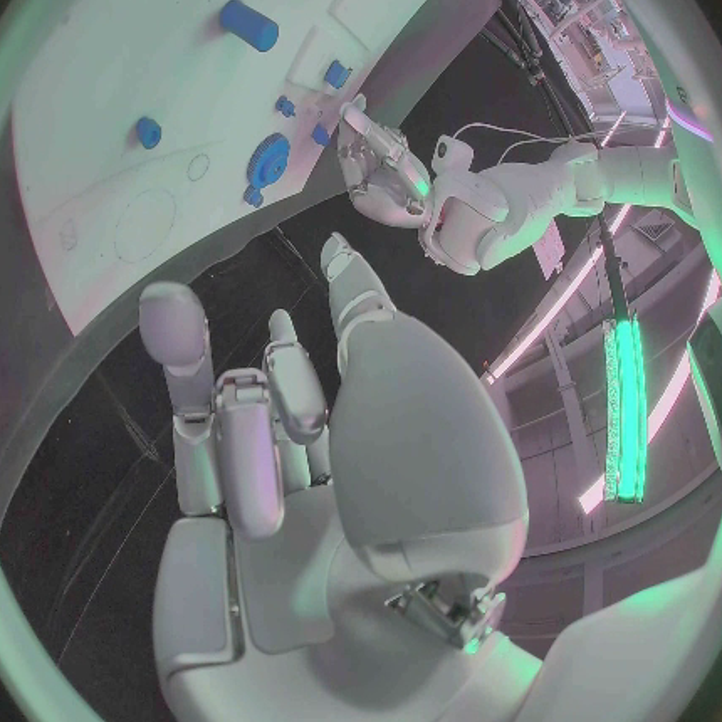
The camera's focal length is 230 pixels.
Prompt: distance camera the spot at 175,195
Measure in mm. Answer in a sentence.
Response: The spot at 175,195 is at a depth of 134 mm.

Prompt: Check whether the distance from the camera to the spot at 549,420 is below 1000 mm. (yes/no)
Response: no

Prompt: how about the spot at 506,334, is it farther than 2300 mm from the camera
(yes/no)
Response: no

Prompt: Between the spot at 308,197 and the spot at 506,334, how far is it? Measure in mm. Answer in a sentence.
Response: The estimated distance from the spot at 308,197 to the spot at 506,334 is 1107 mm.

Prompt: I'd like the distance from the camera to the spot at 546,281. Measure in mm. Answer in a sentence.
Response: The distance from the camera to the spot at 546,281 is 973 mm.

Prompt: quick q: the spot at 308,197 farther from cam than the spot at 512,319? (yes/no)
Response: no

Prompt: Has the spot at 538,350 got more than 4000 mm of space between it and the camera? (yes/no)
Response: no

